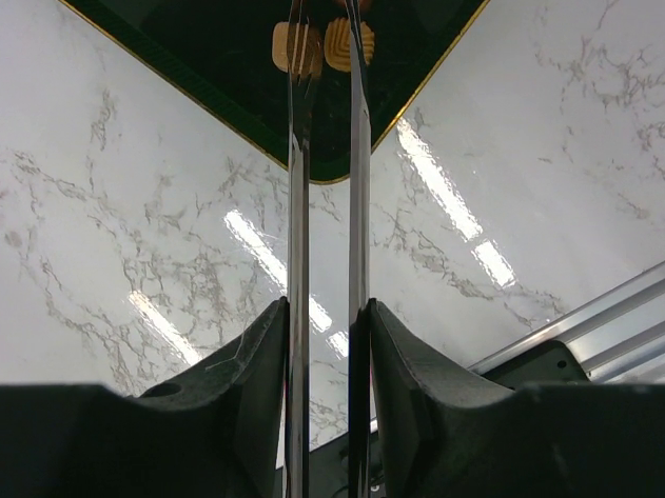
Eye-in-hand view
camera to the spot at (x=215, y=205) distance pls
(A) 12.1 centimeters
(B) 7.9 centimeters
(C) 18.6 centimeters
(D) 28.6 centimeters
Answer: (D) 28.6 centimeters
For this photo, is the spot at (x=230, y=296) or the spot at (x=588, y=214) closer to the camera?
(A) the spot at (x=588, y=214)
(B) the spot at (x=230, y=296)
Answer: (A) the spot at (x=588, y=214)
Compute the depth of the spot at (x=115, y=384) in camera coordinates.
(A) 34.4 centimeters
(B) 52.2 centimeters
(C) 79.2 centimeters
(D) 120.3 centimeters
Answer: (A) 34.4 centimeters
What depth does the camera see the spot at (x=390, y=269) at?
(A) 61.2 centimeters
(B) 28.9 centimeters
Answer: (B) 28.9 centimeters
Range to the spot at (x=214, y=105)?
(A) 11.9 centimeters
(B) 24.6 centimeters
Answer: (B) 24.6 centimeters
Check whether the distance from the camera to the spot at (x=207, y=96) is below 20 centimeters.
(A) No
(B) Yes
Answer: (A) No
